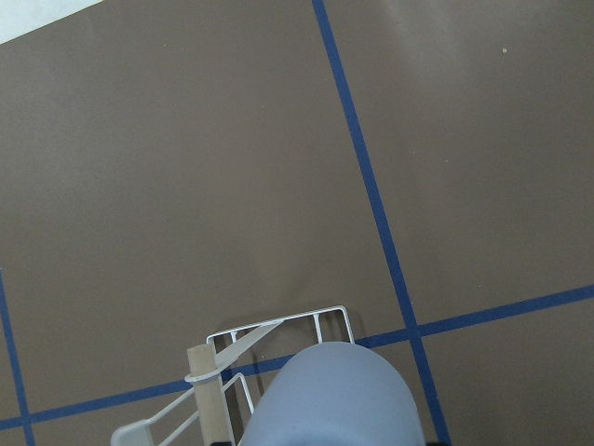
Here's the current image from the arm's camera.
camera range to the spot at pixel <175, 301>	16.4in
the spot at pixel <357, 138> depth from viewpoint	15.3in
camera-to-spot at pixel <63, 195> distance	17.6in
